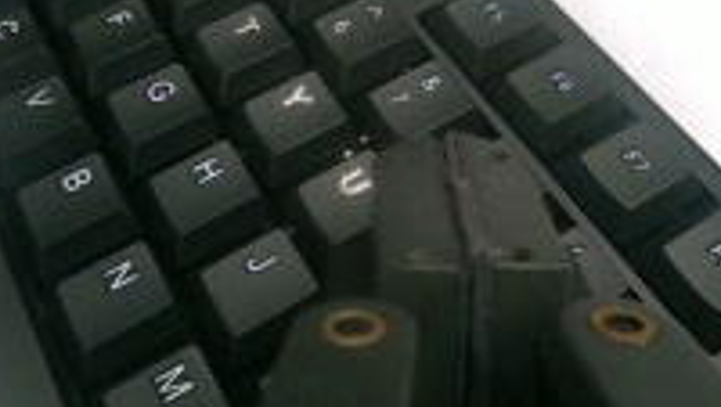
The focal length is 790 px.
I'd like the distance from the camera to the spot at 286,9.
It's roughly 14.5cm from the lens.

Q: distance between the spot at 319,37 and the spot at 654,235?
Estimated: 6.5cm.

From the camera, how far is the spot at 221,160?
Roughly 12.6cm.

Range to the spot at 319,37?
Roughly 13.9cm.

Does the gap between the lens and the spot at 654,235 exceed 30cm?
No

Depth estimate for the spot at 542,102, please.
Somewhere near 12.9cm.

